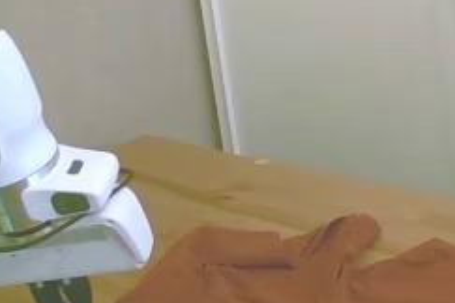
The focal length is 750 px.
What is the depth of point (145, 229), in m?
0.69
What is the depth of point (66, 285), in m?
0.71
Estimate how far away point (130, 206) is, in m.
0.68
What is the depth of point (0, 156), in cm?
60.1
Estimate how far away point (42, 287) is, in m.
0.71
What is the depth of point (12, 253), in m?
0.69
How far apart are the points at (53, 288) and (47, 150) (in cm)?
15.4
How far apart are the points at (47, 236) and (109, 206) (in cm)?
7.3
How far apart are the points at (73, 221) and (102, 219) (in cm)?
2.4
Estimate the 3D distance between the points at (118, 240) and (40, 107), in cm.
14.0
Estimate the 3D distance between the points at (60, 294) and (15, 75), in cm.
24.1
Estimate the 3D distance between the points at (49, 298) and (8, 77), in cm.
24.1
